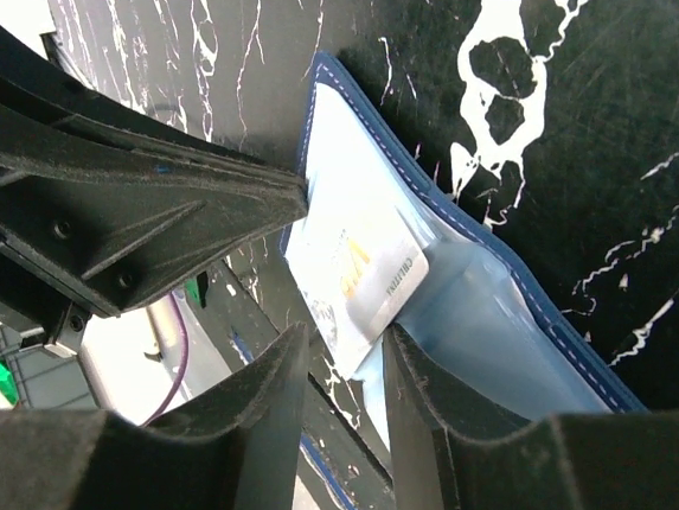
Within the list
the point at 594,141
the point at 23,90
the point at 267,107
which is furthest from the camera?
the point at 267,107

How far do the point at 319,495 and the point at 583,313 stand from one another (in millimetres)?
271

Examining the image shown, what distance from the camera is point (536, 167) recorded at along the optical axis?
9.9 cm

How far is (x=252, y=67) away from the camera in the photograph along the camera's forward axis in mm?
185

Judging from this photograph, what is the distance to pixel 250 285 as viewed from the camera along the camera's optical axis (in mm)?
279

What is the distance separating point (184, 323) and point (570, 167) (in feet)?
1.499

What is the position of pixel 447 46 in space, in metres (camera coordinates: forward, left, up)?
(0.107, -0.025, 0.048)

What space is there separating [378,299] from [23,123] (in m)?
0.112

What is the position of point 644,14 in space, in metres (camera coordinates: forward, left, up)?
(0.074, -0.049, 0.039)

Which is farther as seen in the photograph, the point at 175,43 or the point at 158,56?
the point at 158,56

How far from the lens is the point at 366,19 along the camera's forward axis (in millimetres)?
126

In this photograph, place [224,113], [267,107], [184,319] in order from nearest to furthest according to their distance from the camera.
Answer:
1. [267,107]
2. [224,113]
3. [184,319]

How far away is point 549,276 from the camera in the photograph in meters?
0.105

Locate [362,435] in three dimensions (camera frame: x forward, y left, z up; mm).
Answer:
(222, -11, -88)

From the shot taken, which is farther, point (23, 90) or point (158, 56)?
point (158, 56)

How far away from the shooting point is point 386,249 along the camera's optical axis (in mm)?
131

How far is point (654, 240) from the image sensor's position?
84 millimetres

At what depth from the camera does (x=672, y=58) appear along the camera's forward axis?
0.073 m

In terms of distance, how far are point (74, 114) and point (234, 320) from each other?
0.219 m

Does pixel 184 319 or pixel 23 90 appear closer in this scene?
pixel 23 90

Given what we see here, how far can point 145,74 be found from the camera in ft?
0.994

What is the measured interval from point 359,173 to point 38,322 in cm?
12.0

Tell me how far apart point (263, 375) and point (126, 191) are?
0.087m
